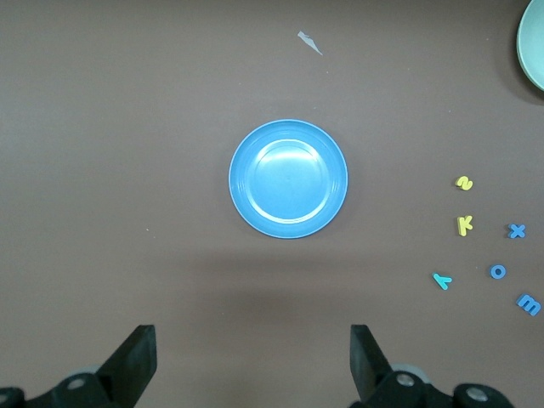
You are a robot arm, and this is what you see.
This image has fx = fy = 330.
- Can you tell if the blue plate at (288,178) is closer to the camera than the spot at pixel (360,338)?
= No
